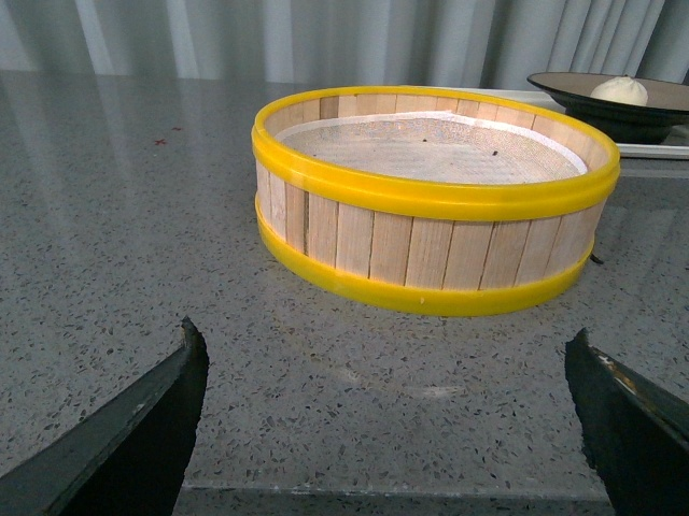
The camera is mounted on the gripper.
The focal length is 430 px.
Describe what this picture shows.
A round container with wooden slat sides and yellow bands sits on a speckled grey surface, with a dark dish holding a whitish bun-like item behind it and two black gripper fingers in the foreground.
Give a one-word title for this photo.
Countertop
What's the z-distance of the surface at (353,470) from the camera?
Approx. 14.1 centimeters
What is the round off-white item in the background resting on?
A brown dish with a black rim
